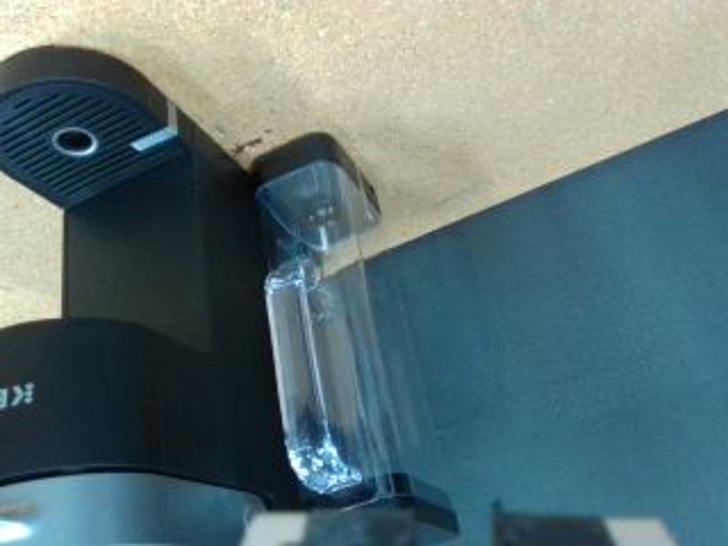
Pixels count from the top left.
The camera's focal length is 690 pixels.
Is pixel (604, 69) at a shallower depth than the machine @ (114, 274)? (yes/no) No
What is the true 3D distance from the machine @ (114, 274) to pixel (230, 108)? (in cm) 14.7 cm
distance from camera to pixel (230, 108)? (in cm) 51.6 cm
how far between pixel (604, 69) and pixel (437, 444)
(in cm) 35.2 cm
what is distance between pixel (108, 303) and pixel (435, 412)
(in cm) 31.8 cm
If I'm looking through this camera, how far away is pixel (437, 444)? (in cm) 63.7 cm
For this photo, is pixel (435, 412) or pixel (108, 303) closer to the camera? Pixel (108, 303)
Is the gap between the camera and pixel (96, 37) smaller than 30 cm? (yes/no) No
